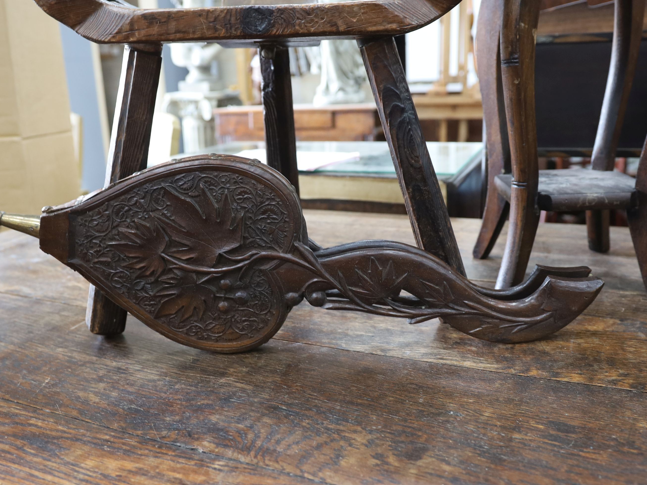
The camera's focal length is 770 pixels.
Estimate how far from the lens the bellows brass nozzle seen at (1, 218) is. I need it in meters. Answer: 0.801
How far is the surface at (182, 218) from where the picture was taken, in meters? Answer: 0.777
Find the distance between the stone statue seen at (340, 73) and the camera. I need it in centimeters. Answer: 285.1
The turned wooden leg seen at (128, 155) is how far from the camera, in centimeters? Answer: 81.4
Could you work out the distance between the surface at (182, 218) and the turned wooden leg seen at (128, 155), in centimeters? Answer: 10.0
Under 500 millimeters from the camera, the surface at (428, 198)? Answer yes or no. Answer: no
